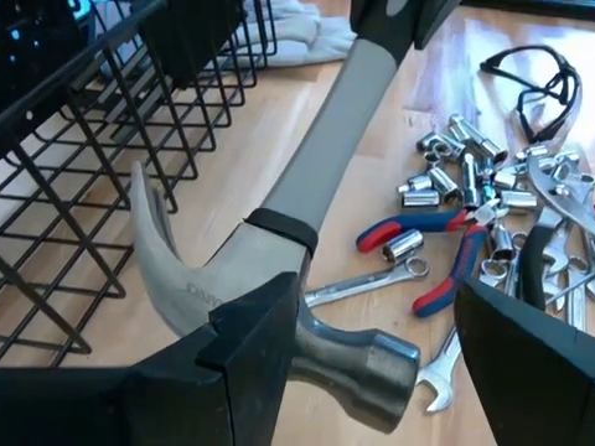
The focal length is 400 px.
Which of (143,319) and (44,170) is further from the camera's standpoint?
(44,170)

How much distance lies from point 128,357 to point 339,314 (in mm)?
120

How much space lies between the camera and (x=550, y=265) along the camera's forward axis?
255 millimetres

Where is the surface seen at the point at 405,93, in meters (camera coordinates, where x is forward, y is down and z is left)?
(0.413, -0.136, -0.114)

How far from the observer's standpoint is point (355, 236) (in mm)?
282

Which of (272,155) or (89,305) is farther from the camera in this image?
(272,155)

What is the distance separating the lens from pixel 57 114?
0.368 m

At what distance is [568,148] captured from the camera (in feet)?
1.151

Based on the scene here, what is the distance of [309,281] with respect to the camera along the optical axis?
0.258 m

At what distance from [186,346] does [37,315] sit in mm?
224

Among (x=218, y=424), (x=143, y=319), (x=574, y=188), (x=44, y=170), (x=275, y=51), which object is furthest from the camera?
(x=275, y=51)

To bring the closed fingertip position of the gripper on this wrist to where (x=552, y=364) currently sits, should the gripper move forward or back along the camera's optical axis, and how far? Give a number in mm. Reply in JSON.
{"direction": "back", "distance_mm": 47}

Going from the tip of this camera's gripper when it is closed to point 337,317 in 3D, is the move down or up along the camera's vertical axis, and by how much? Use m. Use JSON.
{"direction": "down", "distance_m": 0.037}

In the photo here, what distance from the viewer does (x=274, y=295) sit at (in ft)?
0.303

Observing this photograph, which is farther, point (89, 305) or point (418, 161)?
point (418, 161)

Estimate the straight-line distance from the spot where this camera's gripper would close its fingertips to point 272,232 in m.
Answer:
0.039

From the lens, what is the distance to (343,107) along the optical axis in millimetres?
152

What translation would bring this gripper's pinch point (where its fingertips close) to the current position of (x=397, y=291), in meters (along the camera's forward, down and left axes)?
(0.142, 0.024, -0.045)

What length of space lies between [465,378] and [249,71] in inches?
13.96

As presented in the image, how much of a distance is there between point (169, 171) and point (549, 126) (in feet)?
1.092

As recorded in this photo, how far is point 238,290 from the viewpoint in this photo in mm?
121

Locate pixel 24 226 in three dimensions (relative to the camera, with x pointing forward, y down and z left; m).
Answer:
(0.291, 0.002, 0.188)

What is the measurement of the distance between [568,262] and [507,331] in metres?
0.235

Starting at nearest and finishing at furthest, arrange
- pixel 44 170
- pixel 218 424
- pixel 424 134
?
pixel 218 424, pixel 44 170, pixel 424 134

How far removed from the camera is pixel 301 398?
8.20 inches

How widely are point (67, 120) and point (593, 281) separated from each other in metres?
0.430

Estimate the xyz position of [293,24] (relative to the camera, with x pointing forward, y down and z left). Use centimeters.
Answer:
(45.3, -22.4, 0.4)
